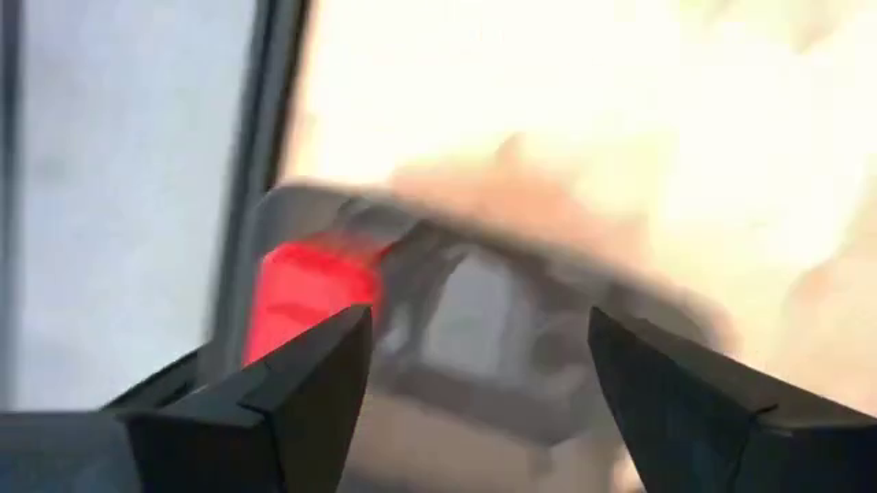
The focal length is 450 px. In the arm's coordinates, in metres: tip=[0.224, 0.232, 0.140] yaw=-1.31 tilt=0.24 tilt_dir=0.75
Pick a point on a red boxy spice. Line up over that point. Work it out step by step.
Red boxy spice: at (309, 296)
Where the gripper would land: (490, 251)
Error right in the image ~ -0.068 m
Error up in the image ~ -0.006 m
Image right, in the arm's axes = (cos(yaw), sin(yaw)) = (cos(-1.31), sin(-1.31)) = (0.258, -0.966)
Image up, in the arm's axes = (-sin(yaw), cos(yaw)) = (0.966, 0.258)
Move = error right * image right + error up * image up = -0.068 * (0.258, -0.966) + (-0.006) * (0.966, 0.258) = (-0.023, 0.064) m
Target = tip + move = (0.224, 0.232) + (-0.023, 0.064) = (0.201, 0.296) m
Distance to move = sqrt((-0.023)**2 + 0.064**2) = 0.068 m
Already lined up (within 0.02 m)? 0.068 >= 0.02, so no
